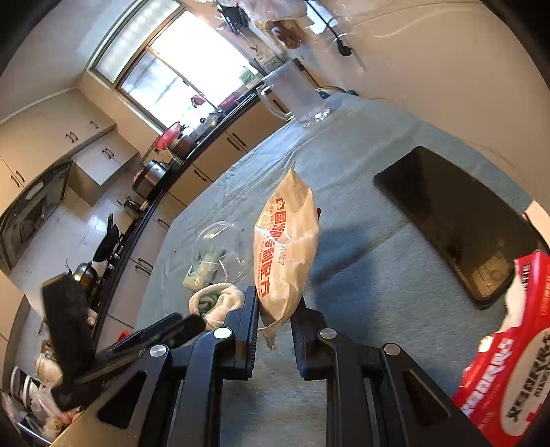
does pixel (150, 191) sit closer to the lens than pixel (334, 402) does
Return a boolean. False
Determine the distance from pixel (108, 340) to pixel (334, 402). Round it. Say it as you would aloud. One hundred fifteen centimetres
Given pixel (234, 142) and pixel (224, 334), return the one farther from the camera. Pixel (234, 142)
